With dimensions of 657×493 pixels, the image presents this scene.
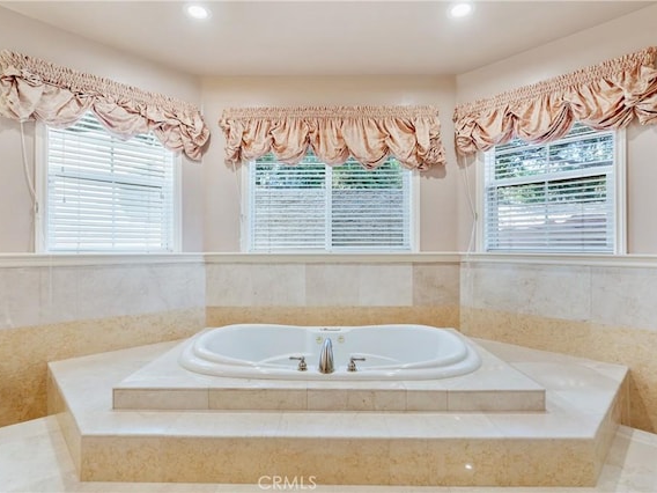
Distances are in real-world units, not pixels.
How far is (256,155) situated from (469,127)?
65.7 inches

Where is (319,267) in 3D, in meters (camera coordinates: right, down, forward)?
(-0.07, 0.17, 2.71)

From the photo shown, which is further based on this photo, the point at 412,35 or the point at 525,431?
the point at 412,35

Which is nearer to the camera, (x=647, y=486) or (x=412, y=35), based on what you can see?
(x=647, y=486)

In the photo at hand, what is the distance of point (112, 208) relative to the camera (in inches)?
93.7

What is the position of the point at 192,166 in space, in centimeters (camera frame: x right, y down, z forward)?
(-109, -65, 274)

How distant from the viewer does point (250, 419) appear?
4.90 ft

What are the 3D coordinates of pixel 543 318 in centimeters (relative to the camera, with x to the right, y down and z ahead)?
(146, 49, 235)

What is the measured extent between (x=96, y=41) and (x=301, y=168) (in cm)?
162

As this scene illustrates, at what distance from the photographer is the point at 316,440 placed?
137 cm

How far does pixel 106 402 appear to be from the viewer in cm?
161

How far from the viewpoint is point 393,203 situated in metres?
2.81

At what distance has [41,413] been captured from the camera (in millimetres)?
2006

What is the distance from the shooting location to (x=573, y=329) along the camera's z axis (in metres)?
2.23

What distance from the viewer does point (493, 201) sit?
2.67 meters

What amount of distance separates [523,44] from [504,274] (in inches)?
63.5

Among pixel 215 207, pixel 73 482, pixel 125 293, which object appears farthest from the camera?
pixel 215 207

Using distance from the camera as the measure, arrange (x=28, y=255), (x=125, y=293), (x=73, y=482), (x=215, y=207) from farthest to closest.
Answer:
1. (x=215, y=207)
2. (x=125, y=293)
3. (x=28, y=255)
4. (x=73, y=482)

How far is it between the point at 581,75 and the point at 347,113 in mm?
1557

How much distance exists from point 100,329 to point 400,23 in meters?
2.77

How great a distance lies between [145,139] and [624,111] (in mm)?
3152

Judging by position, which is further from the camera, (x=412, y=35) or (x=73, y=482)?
(x=412, y=35)

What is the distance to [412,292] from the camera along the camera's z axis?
8.87ft
